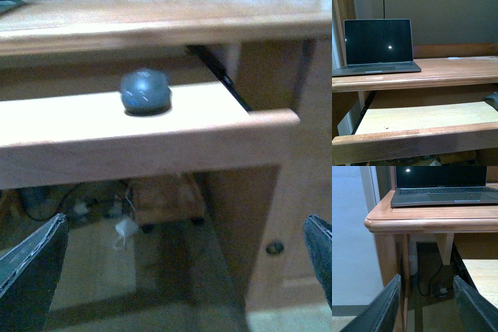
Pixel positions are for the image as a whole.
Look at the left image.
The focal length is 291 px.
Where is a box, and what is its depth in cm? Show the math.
Pixel: (163, 197)
Endpoints: (133, 202), (202, 193)
Size in the image = √((202 - 133)² + (202 - 193)²) = 70 px
Actual size ≈ 25.7 cm
Distance from the camera = focal length · actual size / size in the image = 291 · 25.7 / 70 = 106.8 cm
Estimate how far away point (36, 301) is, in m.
0.081
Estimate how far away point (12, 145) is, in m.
0.239
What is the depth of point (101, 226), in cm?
106.9
